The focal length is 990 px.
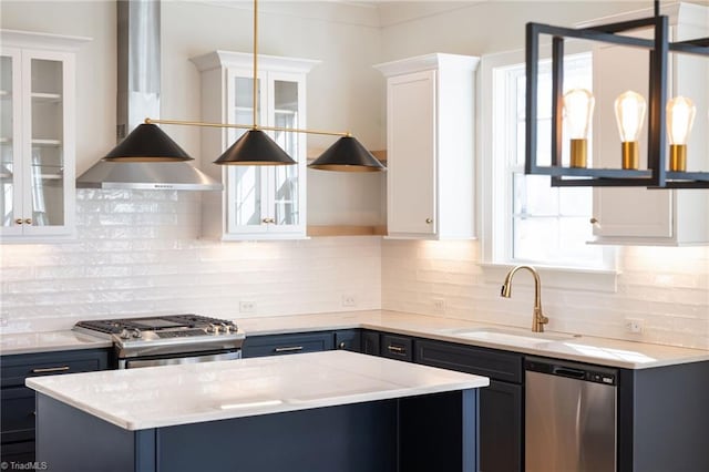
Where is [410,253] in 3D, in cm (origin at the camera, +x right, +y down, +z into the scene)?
(39, 12, 696)

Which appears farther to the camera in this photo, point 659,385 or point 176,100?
point 176,100

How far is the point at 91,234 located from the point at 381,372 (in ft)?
8.40

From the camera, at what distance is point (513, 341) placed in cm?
557

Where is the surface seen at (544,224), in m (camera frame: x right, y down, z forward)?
(1.16, -0.07, 6.05)

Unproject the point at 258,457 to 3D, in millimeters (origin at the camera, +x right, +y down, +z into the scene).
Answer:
(-369, 851, 3818)

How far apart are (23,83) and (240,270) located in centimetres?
190

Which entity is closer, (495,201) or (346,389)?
(346,389)

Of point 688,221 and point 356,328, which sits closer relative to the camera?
point 688,221

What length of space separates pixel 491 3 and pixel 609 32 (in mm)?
4073

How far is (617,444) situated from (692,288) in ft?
3.06

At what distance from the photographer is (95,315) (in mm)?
5984

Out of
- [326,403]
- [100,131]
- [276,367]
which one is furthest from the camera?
[100,131]

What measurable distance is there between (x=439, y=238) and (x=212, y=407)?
9.92 feet

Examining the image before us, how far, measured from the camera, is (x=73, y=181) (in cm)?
557

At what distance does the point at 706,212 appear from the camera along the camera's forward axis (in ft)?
16.1

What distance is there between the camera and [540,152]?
6.04 m

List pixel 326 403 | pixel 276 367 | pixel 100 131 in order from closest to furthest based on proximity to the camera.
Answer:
pixel 326 403, pixel 276 367, pixel 100 131

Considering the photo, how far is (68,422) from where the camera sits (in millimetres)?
3787

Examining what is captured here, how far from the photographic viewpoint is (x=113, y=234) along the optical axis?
6.05 metres

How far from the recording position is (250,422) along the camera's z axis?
3.79 m

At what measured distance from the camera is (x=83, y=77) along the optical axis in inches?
234

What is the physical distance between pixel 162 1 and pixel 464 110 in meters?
2.03
